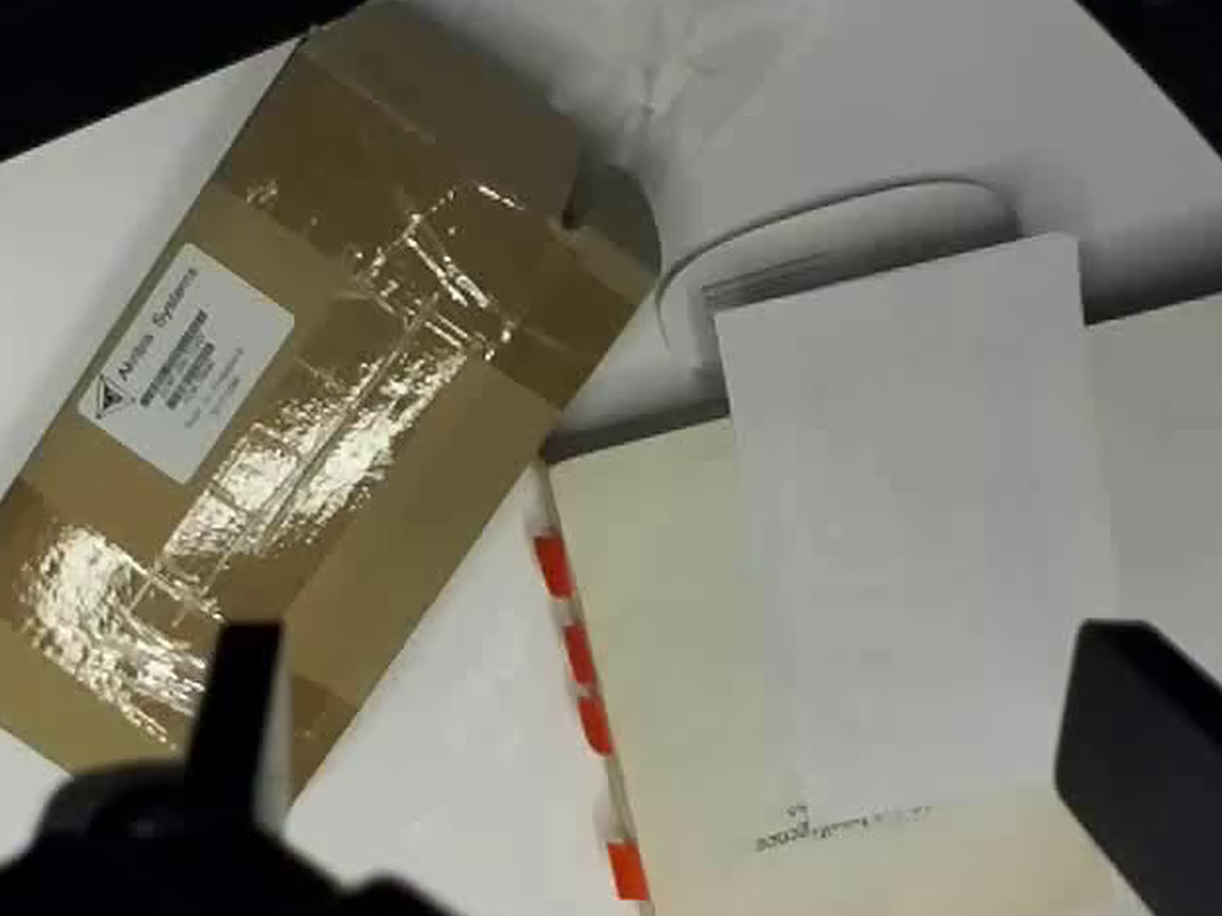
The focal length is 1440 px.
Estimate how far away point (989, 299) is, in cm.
55.5
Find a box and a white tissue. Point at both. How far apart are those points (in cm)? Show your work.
Box: pixel (401, 275), depth: about 52.8 cm
White tissue: pixel (646, 0), depth: about 57.0 cm
Gap across the image: about 15.1 cm
Depth gap = 57.0 - 52.8 = 4.2 cm
Total distance = sqrt(gap across the image^2 + depth gap^2) = sqrt(15.1^2 + 4.2^2) = 15.7 cm
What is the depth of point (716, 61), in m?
0.58
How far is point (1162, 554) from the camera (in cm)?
57.4
